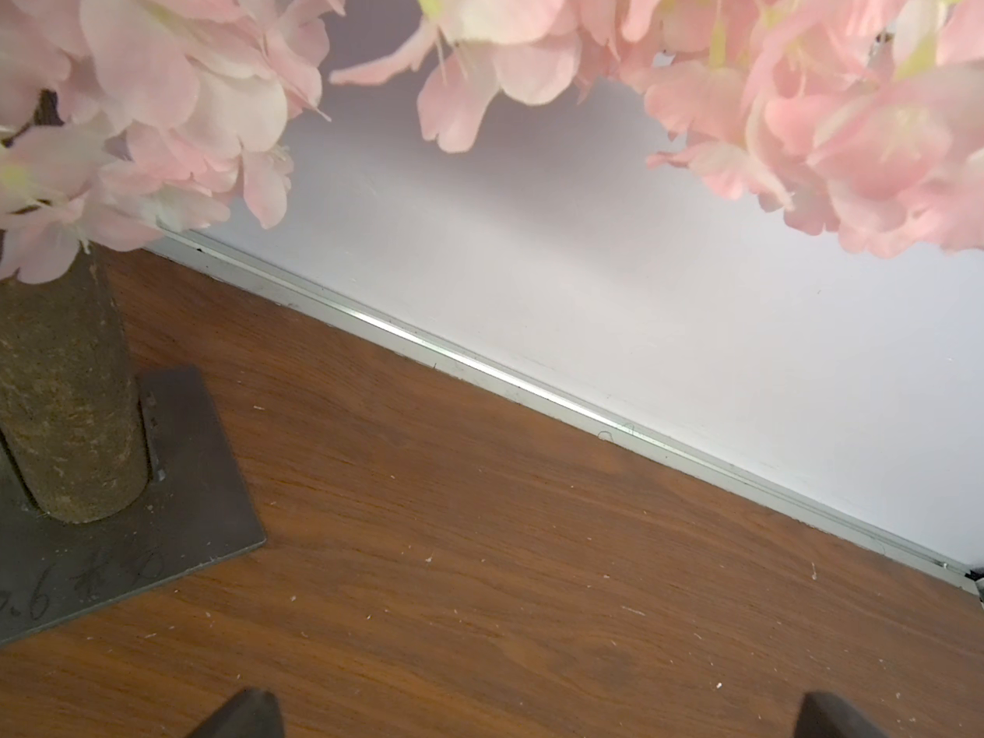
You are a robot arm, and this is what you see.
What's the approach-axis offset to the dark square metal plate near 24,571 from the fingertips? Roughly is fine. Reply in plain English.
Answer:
Ignoring sideways offset, the dark square metal plate near 24,571 is ahead of the fingertips along the gripper's axis by 14 centimeters.
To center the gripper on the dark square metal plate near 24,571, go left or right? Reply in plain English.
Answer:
From the hand's current position, the dark square metal plate near 24,571 is to the left.
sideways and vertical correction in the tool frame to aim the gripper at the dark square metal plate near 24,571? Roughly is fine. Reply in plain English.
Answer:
To center the dark square metal plate near 24,571 on the tool axis, the gripper moves 27 centimeters left and 12 centimeters down.
